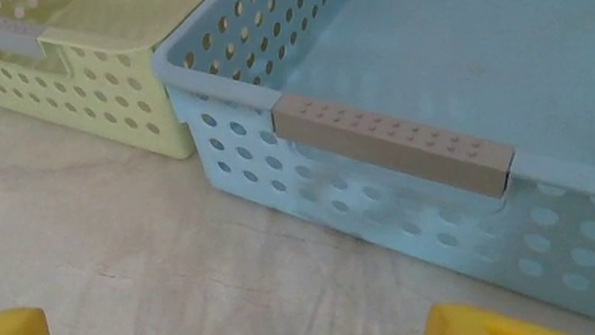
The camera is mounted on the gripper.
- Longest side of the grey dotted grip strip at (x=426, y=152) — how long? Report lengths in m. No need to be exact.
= 0.08
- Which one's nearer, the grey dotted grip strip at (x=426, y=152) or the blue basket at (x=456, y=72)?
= grey dotted grip strip
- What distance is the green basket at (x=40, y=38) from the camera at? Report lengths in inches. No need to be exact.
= 11
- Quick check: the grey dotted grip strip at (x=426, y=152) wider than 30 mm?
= no
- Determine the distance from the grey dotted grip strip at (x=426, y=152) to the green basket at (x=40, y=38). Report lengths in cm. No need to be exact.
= 19
